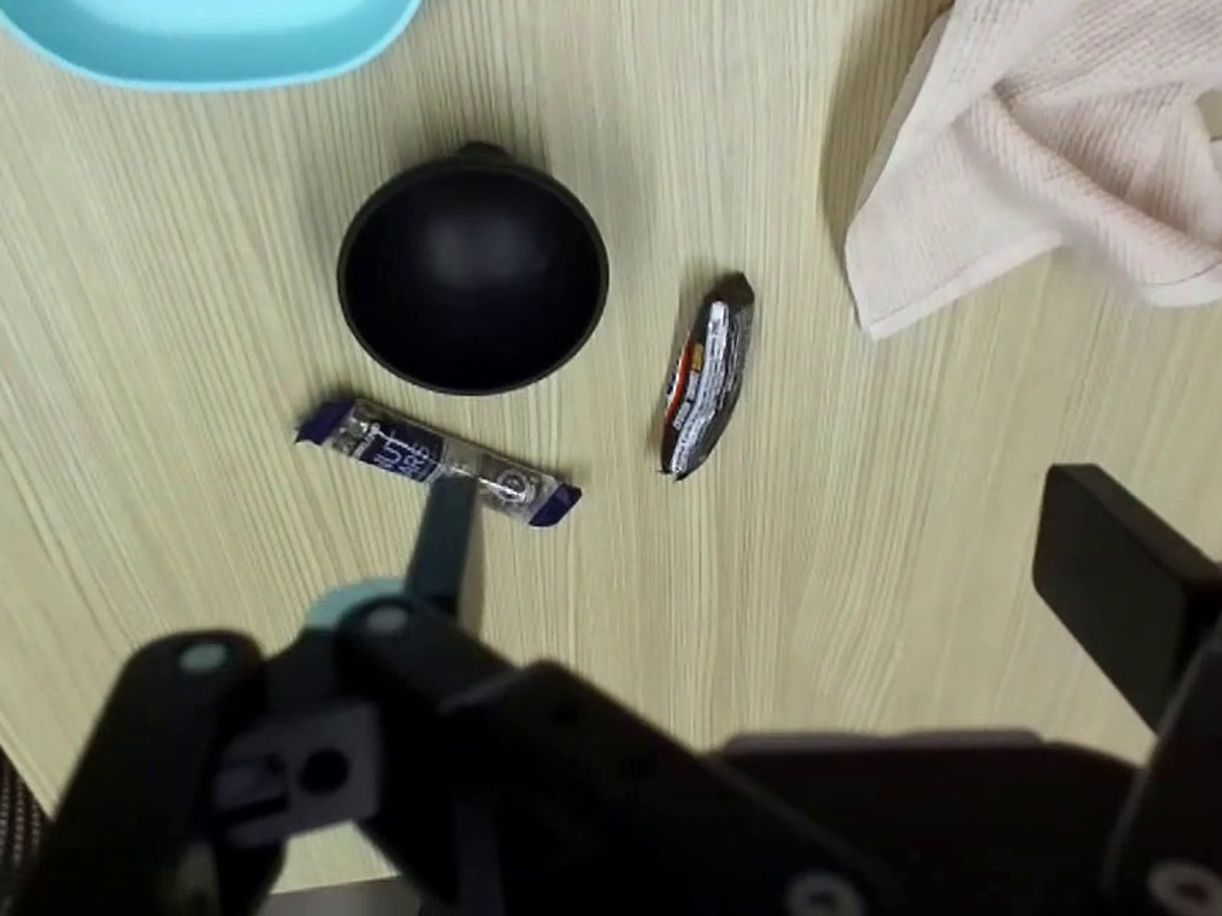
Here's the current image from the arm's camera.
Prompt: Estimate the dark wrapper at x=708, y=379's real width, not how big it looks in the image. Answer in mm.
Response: Around 38 mm across.

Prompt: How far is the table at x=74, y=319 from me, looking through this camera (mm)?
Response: 525 mm.

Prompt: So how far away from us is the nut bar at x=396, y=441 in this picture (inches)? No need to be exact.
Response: 22 in.

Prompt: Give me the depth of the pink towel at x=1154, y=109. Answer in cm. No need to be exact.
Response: 50 cm.

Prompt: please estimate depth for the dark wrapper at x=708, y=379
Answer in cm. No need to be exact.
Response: 56 cm.

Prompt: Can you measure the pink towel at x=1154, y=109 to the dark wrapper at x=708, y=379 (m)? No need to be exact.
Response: Around 0.25 m.

